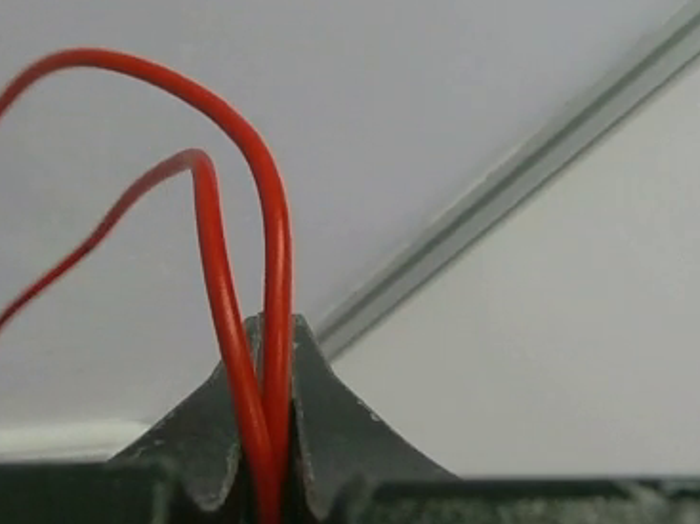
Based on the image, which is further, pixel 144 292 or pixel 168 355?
pixel 168 355

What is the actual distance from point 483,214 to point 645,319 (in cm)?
14.4

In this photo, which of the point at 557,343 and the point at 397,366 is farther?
the point at 397,366

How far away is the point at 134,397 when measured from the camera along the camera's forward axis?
25.80 inches

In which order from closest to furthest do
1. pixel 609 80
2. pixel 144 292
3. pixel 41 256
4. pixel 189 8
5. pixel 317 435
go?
pixel 317 435 < pixel 189 8 < pixel 41 256 < pixel 144 292 < pixel 609 80

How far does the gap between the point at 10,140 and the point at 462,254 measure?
0.402 metres

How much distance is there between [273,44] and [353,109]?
92mm

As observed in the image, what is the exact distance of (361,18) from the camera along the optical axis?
1.297 feet

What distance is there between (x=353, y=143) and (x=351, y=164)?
24 millimetres

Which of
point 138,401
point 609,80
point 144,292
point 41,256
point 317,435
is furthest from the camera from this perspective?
point 138,401

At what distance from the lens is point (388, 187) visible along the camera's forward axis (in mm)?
561

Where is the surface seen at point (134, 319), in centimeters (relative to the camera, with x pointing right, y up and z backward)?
(-15.9, -4.2, -54.0)

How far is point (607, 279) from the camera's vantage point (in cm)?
58.2

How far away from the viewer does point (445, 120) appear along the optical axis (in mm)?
522

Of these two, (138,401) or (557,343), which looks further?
(138,401)

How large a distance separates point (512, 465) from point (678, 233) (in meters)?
0.218

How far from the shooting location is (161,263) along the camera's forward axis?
49.8cm

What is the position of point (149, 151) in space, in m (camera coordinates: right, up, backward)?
(-0.110, 0.061, -0.400)

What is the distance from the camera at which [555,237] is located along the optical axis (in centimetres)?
60.6

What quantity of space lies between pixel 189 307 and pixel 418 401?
220 mm

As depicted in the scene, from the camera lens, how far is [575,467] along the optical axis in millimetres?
582

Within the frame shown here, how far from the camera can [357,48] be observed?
16.28 inches

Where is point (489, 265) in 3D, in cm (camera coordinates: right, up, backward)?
(11.4, -0.3, -63.4)
